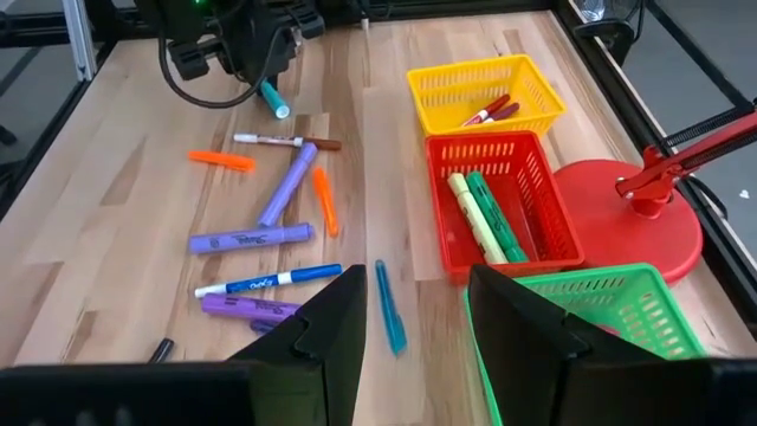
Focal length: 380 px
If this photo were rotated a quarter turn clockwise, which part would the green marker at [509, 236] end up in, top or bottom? Bottom.
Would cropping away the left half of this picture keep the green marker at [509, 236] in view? Yes.
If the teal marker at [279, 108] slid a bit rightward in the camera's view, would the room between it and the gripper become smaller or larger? Smaller.
